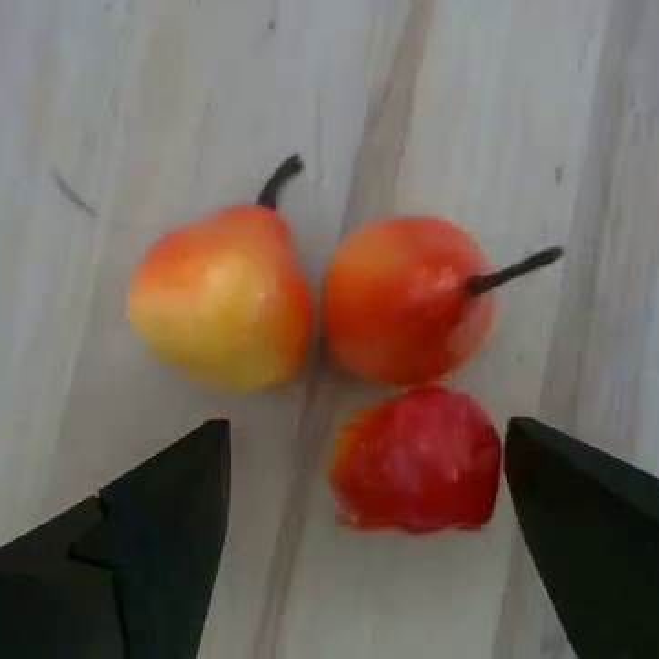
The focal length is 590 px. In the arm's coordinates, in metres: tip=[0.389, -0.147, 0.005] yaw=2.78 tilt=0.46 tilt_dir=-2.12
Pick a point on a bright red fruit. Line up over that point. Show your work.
Bright red fruit: pixel (418, 454)
Where the gripper would land: (365, 438)
Error right in the picture: about 0.006 m
Error up in the picture: about -0.001 m
Picture right, in the arm's axes = (cos(yaw), sin(yaw)) = (cos(2.78), sin(2.78)) = (-0.935, 0.354)
Picture up, in the arm's axes = (-sin(yaw), cos(yaw)) = (-0.354, -0.935)
Move = error right * picture right + error up * picture up = 0.006 * (-0.935, 0.354) + (-0.001) * (-0.354, -0.935) = (-0.005, 0.003) m
Goal = tip + move = (0.389, -0.147) + (-0.005, 0.003) = (0.384, -0.144) m
Distance to move = sqrt((-0.005)^2 + 0.003^2) = 0.006 m
Already lined up (within 0.02 m)? 0.006 < 0.02, so yes
